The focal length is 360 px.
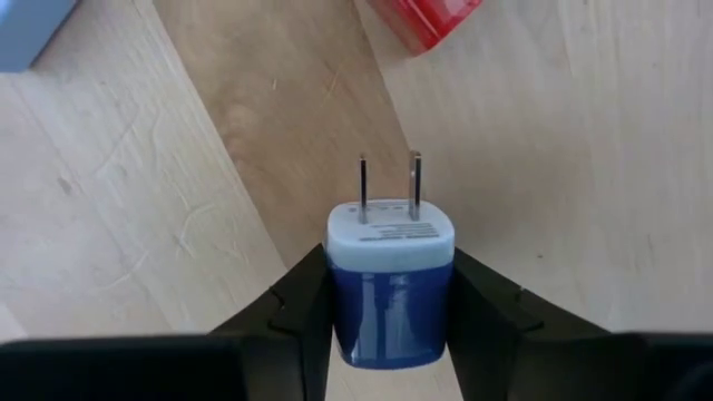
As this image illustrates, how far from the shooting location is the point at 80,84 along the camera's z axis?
93mm

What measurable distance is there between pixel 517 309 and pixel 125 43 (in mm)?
108

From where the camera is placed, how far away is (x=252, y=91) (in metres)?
0.092

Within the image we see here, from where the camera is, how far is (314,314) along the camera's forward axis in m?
0.069

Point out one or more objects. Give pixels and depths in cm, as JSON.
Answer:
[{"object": "glossy blue plastic plug", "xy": [389, 301], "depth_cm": 8.0}, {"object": "wooden table", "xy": [146, 201], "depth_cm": 10.2}]

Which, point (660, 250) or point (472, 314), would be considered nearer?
point (472, 314)

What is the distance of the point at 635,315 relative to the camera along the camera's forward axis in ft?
0.356

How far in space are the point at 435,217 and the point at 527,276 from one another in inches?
1.60

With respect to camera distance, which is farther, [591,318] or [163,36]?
[591,318]

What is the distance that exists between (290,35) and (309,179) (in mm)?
37

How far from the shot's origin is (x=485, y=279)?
0.261ft

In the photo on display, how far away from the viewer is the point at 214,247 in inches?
4.15

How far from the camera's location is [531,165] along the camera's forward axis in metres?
0.096

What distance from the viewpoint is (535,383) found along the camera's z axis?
2.19 inches

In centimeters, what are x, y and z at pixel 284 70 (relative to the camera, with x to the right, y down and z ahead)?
(-1.8, -3.2, 9.0)

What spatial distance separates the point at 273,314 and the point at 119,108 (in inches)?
2.82

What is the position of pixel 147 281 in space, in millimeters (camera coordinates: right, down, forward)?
(-63, 25, 109)
